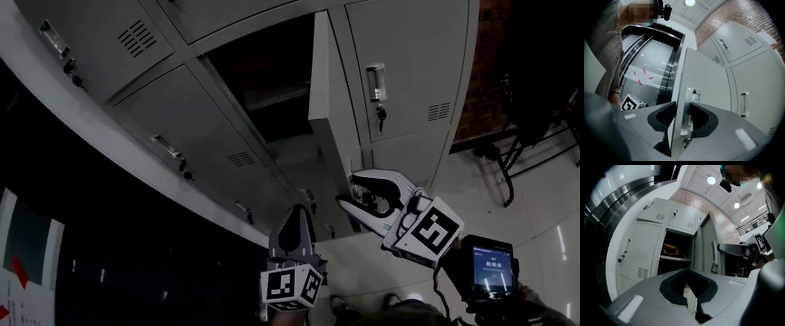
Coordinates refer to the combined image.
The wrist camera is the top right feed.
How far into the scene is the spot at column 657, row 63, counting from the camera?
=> 88.9 cm or so.
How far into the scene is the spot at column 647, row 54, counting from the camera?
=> 81.7 cm or so.
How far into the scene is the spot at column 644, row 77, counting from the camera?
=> 69.2 cm or so.
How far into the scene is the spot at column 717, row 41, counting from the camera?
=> 30.9 cm or so.
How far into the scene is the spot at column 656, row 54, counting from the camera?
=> 92.5 cm or so.
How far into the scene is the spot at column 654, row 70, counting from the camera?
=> 81.7 cm or so.
